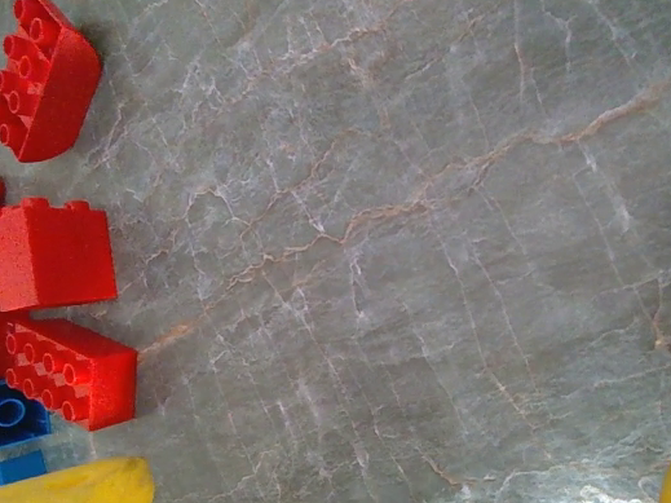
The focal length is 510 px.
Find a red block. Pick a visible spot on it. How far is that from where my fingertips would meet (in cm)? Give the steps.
Where the fingertips would meet: at (408, 482), depth ~ 9.3 cm
Red block: at (69, 367), depth ~ 20.2 cm
Forward = object depth - fingertip depth = 20.2 - 9.3 = 10.9 cm
Right of the fingertips ~ -13.6 cm
Down from the fingertips ~ -0.5 cm
Straight-line distance = sqrt(forward**2 + right**2 + down**2) = sqrt(10.9**2 + (-13.6)**2 + (-0.5)**2) = 17.4 cm
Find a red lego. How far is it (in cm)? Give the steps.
Pixel: (45, 85)
Opposite edges: (23, 160), (64, 16)
Size in the image = sqrt((64 - 23)**2 + (160 - 16)**2) = 150 px
Real size ~ 6.4 cm
Depth = focal length * real size / size in the image = 510 * 6.4 / 150 = 21.8 cm
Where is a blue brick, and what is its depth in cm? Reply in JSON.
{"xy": [17, 419], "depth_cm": 24.6}
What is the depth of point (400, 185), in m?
0.145
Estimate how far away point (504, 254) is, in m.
0.131
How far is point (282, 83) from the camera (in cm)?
16.5
